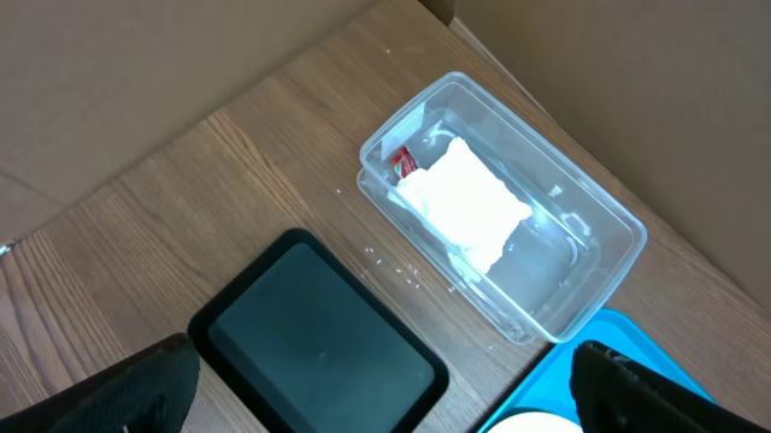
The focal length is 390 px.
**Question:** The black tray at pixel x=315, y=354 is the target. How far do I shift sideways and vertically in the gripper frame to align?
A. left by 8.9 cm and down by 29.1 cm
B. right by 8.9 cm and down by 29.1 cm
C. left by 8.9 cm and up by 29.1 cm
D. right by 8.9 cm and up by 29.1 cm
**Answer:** A. left by 8.9 cm and down by 29.1 cm

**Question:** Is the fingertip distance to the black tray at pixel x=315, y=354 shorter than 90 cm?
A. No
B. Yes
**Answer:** B. Yes

